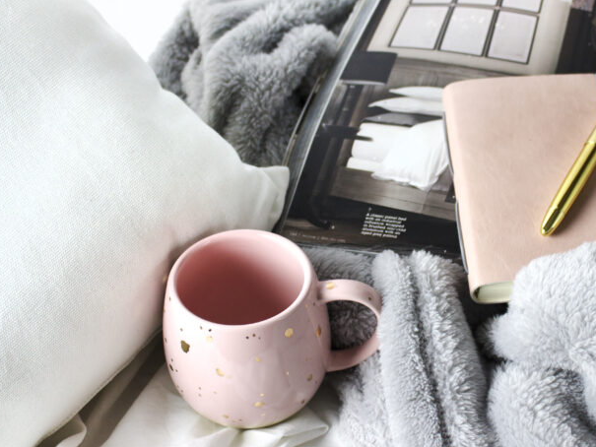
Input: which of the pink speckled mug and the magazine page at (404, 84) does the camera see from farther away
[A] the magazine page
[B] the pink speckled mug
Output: [A] the magazine page
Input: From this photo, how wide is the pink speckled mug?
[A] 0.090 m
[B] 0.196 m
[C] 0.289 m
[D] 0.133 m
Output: [D] 0.133 m
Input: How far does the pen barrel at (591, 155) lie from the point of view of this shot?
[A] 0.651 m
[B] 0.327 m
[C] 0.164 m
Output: [A] 0.651 m
